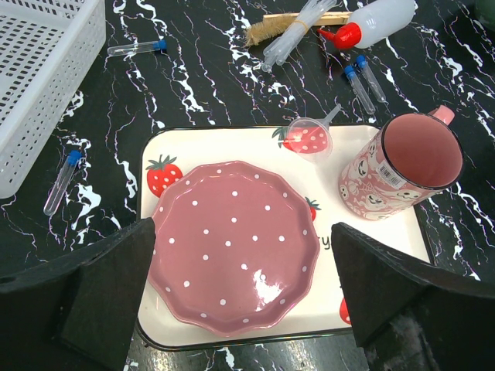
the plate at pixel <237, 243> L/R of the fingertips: Left
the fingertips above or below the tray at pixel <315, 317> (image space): Above
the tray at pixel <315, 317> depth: 33 centimeters
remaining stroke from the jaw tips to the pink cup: 16 centimeters
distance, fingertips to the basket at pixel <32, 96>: 28 centimeters
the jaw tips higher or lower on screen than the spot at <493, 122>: Lower
